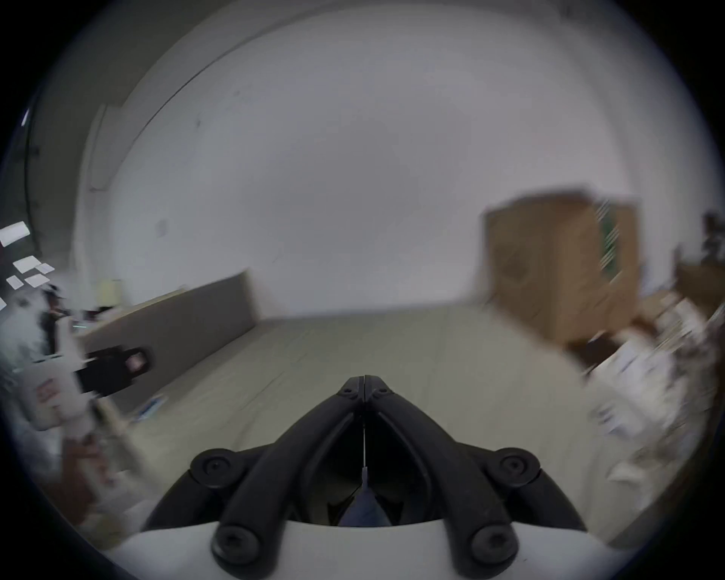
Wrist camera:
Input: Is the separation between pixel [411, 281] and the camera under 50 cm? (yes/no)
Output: no
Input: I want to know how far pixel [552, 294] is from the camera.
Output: 52.7 cm
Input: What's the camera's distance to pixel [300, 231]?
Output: 123.1 cm
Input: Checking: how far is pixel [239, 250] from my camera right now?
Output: 138.7 cm
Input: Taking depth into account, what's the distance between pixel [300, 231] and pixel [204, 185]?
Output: 105.7 cm
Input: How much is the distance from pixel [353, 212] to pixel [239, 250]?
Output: 90.2 cm
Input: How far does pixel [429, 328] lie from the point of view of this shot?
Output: 79.2 cm
